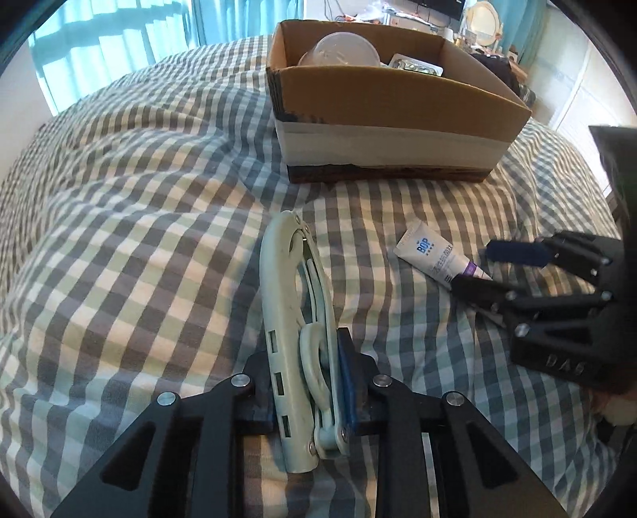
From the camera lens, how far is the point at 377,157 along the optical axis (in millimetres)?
173

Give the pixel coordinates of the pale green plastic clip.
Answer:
(294,299)

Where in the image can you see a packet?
(415, 64)

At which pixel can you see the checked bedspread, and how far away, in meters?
[139,239], 0.100 meters

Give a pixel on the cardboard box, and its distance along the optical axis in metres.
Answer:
(390, 99), 0.122 metres

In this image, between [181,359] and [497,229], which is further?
[497,229]

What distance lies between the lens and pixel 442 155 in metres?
0.17

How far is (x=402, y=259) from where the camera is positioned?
0.543 ft

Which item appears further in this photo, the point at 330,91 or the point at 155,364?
the point at 330,91

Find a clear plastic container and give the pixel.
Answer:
[338,50]

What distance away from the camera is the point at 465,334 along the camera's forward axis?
0.432ft

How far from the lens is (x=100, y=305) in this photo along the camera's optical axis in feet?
0.24

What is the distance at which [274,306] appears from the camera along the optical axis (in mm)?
88

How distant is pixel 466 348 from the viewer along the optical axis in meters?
0.12

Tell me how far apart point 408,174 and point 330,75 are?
118 mm

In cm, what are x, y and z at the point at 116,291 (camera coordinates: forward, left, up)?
(8.0, 8.1, -0.8)

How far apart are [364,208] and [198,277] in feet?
0.44

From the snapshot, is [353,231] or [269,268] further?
[353,231]

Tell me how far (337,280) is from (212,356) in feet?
0.30

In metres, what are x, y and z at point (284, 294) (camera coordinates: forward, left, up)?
(0.092, 0.009, -0.008)

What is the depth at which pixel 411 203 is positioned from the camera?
0.615ft

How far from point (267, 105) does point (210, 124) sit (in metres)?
0.07
